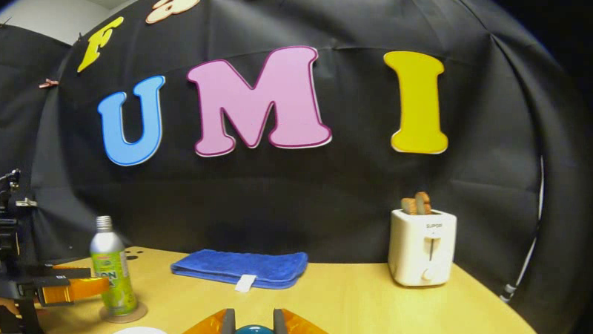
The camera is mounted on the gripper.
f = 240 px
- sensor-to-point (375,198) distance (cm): 59.5
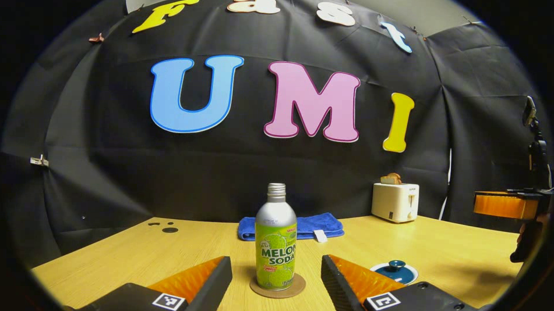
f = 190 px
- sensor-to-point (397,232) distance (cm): 44.6
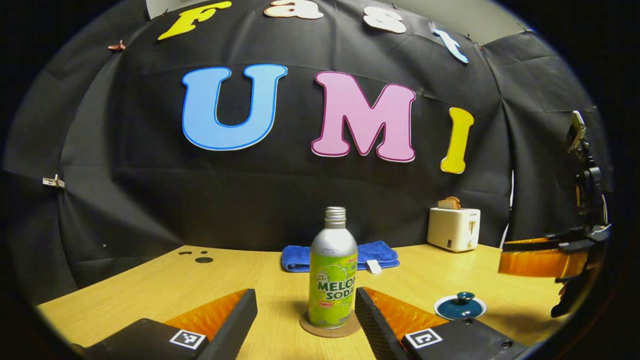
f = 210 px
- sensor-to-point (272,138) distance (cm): 56.2
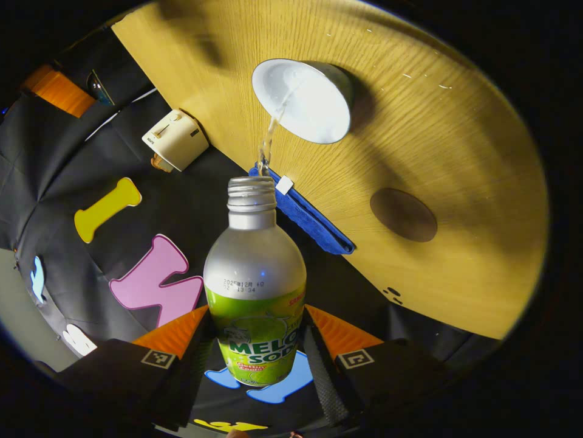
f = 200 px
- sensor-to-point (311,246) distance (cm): 51.7
